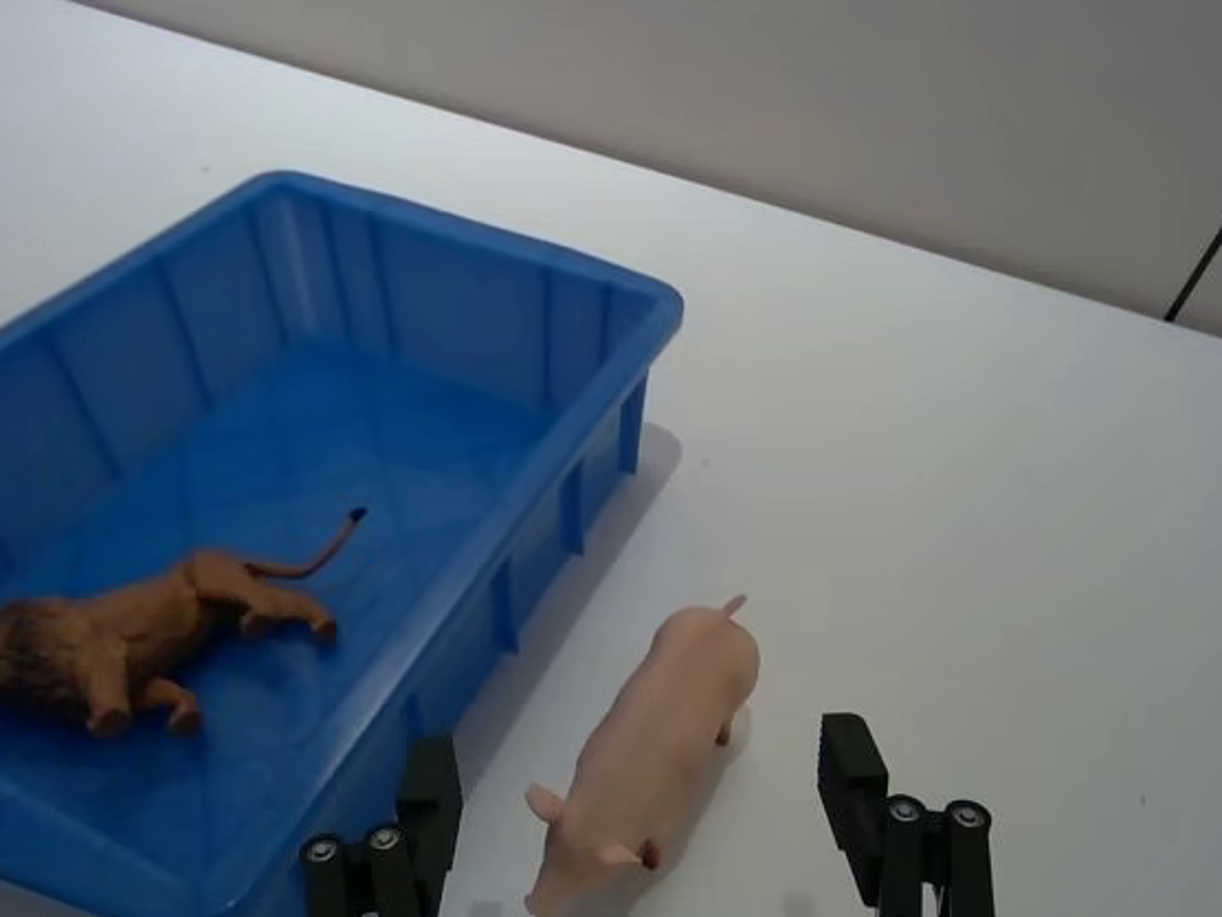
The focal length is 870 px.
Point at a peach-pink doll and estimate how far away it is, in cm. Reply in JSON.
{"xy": [656, 733], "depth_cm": 21.6}
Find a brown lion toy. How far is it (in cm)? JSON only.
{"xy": [97, 630], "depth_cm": 23.6}
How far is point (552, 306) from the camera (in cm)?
31.8
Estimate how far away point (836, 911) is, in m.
0.233
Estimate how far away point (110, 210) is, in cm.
44.7
